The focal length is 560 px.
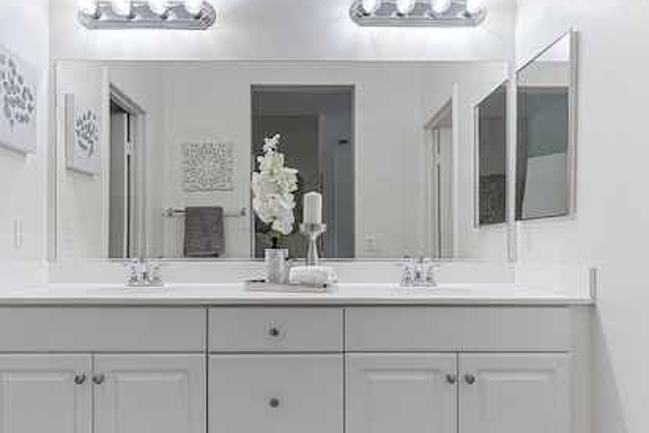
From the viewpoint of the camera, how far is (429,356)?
177 centimetres

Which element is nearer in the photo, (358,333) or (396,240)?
(358,333)

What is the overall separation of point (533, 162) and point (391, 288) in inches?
29.1

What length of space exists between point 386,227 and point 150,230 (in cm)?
101

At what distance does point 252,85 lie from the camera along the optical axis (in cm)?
243

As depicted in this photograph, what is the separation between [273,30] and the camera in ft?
8.09

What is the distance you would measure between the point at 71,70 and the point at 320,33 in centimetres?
109

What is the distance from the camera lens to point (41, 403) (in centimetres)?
169

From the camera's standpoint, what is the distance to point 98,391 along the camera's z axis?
1699 mm

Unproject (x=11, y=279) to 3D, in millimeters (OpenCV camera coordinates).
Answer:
(-1145, 231, 1995)

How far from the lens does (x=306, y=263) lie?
2.30 m

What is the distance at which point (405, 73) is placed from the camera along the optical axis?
8.06 feet

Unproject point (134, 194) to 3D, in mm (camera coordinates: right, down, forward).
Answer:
(-814, -93, 2372)

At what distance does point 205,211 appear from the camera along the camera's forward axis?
237cm

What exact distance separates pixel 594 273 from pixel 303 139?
48.6 inches

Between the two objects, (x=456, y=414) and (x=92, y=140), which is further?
(x=92, y=140)

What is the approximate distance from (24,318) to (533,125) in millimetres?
1957

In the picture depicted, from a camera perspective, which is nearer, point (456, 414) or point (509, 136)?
point (456, 414)

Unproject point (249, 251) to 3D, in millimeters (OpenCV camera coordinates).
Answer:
(-322, 150, 2384)

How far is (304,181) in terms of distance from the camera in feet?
7.87

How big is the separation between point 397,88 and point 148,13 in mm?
1112
